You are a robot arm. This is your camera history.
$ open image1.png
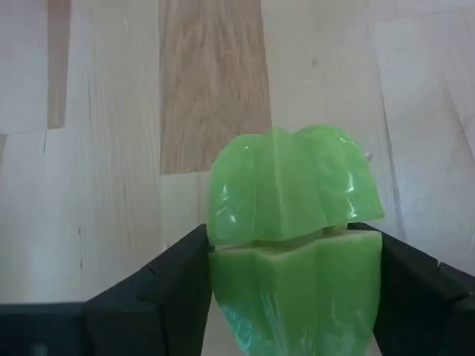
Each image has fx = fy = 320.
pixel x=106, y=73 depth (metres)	0.145
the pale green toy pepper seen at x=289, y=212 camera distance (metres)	0.082
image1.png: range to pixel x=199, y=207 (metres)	0.125
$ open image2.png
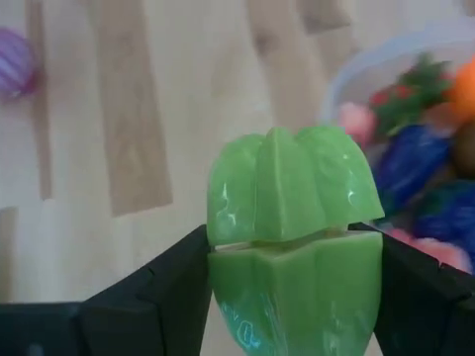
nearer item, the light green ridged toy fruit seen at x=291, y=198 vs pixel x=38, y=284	light green ridged toy fruit seen at x=291, y=198
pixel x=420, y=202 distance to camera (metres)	0.189
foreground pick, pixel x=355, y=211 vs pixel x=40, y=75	pixel x=355, y=211
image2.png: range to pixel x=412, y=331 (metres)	0.068
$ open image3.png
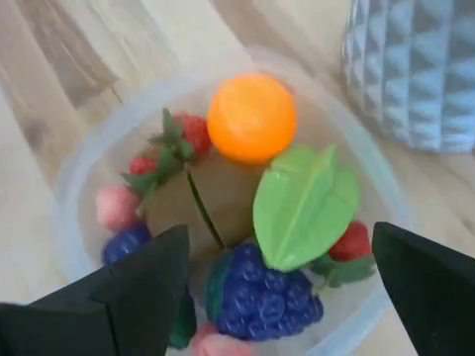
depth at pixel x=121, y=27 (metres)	0.259
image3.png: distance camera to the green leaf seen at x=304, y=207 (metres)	0.149
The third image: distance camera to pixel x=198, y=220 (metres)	0.168
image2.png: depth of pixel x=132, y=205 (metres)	0.238
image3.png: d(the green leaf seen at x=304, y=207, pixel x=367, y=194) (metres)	0.076
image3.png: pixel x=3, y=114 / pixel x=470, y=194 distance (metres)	0.340
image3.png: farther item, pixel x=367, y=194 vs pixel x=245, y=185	pixel x=367, y=194
